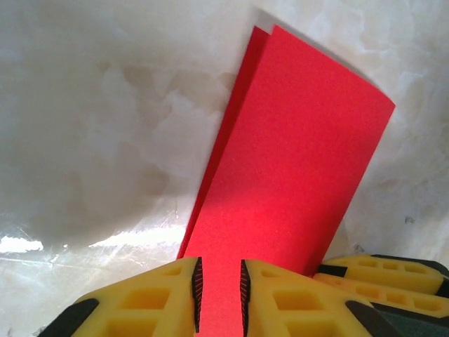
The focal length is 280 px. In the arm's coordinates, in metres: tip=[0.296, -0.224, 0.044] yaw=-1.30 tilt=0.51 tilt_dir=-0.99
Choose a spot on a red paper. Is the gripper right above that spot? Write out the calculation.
Red paper: at (309, 126)
Going straight down, the gripper lands at: (187, 230)
Error right in the picture ~ 0.062 m
Error up in the picture ~ 0.042 m
Picture right, in the arm's axes = (cos(yaw), sin(yaw)) = (cos(-1.30), sin(-1.30)) = (0.267, -0.964)
Picture up, in the arm's axes = (-sin(yaw), cos(yaw)) = (0.964, 0.267)
Move = error right * picture right + error up * picture up = 0.062 * (0.267, -0.964) + 0.042 * (0.964, 0.267) = (0.057, -0.049) m
Goal = tip + move = (0.296, -0.224) + (0.057, -0.049) = (0.353, -0.273) m
Length of the move = sqrt(0.057**2 + (-0.049)**2) = 0.075 m
Lined up (within 0.02 m)? 0.075 >= 0.02, so no
